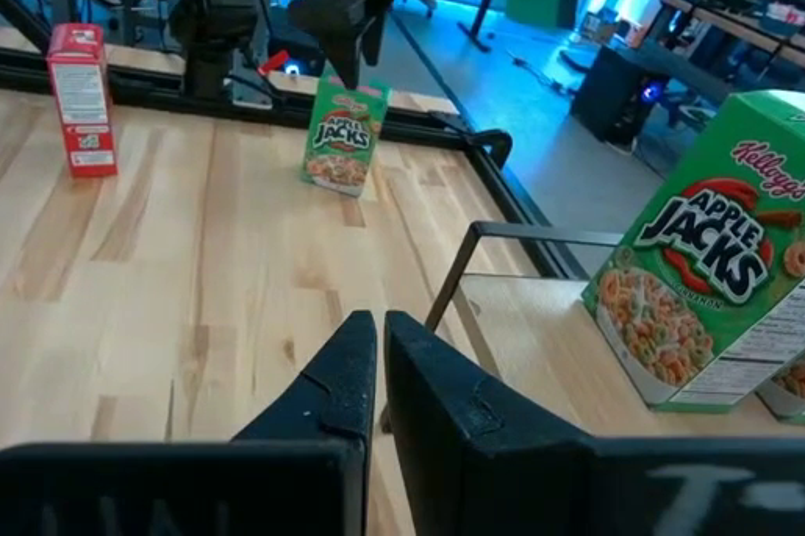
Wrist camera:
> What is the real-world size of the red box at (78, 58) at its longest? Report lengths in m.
0.134 m
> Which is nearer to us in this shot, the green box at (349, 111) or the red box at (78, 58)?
The red box
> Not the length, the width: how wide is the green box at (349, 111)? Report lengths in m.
0.072 m
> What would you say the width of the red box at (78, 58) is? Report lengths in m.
0.045 m
